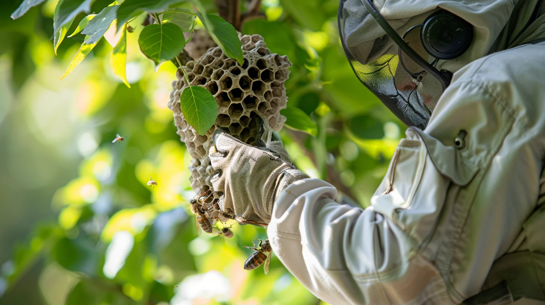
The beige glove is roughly 4.1 in across.
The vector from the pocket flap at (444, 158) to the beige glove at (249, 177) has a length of 9.4 in.
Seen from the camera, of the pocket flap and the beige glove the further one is the beige glove.
